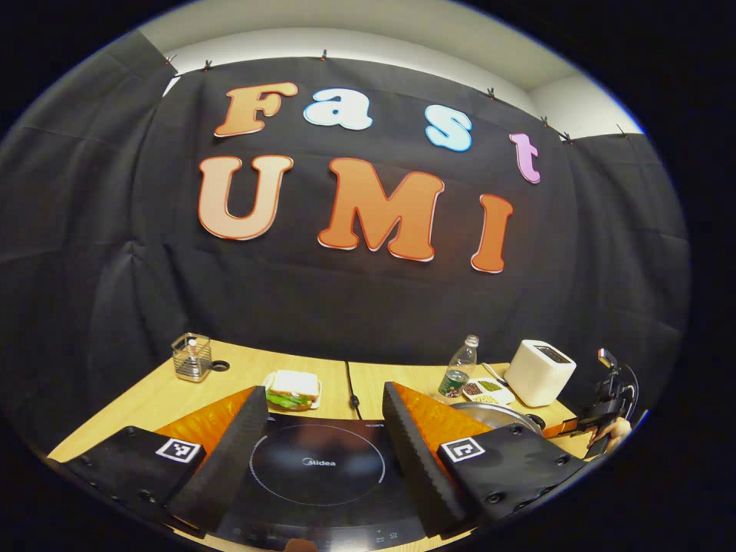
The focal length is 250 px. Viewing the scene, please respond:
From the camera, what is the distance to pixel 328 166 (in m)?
0.640

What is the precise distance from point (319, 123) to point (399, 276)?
59.1 centimetres

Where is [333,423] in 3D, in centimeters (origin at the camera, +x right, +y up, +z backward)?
(-4.7, -30.4, -36.8)

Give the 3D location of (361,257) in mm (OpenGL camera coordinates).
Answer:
(-18, 60, -714)

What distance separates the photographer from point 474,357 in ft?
1.595

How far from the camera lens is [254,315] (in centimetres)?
70.3

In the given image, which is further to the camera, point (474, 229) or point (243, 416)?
point (474, 229)

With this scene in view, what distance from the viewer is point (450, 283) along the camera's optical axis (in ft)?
2.553

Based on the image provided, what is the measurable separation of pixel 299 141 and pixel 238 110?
29.2 centimetres

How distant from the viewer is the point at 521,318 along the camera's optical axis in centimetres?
87.4

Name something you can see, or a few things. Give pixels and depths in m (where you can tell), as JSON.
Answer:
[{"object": "cooktop", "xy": [320, 468]}, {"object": "plain white wall", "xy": [365, 41]}, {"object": "wire basket", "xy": [192, 357]}, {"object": "sandwich", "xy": [294, 386], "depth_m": 0.469}]

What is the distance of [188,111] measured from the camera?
52.5 cm

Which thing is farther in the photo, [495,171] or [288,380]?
[495,171]

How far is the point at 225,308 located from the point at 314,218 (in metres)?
0.435

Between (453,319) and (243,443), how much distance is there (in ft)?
2.699

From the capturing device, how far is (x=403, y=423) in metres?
0.099

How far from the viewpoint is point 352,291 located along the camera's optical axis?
2.405 feet

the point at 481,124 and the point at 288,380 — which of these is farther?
the point at 481,124
